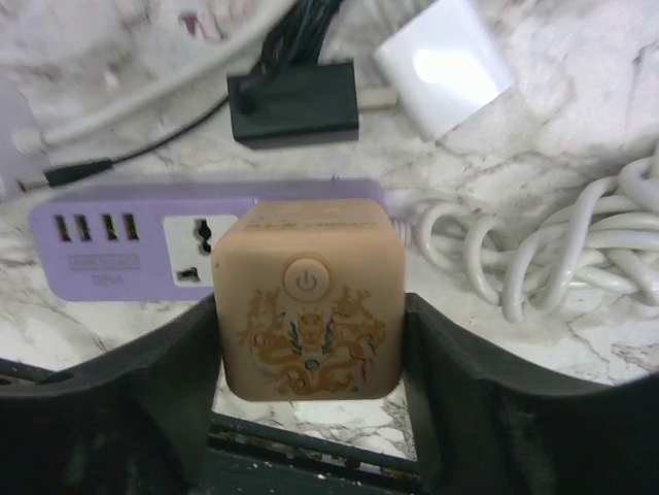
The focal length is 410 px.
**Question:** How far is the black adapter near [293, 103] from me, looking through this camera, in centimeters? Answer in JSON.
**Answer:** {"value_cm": 15.0}

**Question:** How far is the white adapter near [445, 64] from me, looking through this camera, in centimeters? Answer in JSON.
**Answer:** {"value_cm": 15.2}

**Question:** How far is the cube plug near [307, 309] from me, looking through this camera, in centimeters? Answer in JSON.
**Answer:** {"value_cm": 11.7}

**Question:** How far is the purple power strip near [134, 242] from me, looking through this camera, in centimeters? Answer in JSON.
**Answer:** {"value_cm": 17.8}

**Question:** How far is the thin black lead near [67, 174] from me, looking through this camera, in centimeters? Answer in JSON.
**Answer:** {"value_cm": 16.6}

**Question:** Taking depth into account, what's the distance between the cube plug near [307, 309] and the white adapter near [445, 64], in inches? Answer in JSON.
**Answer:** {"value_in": 4.2}

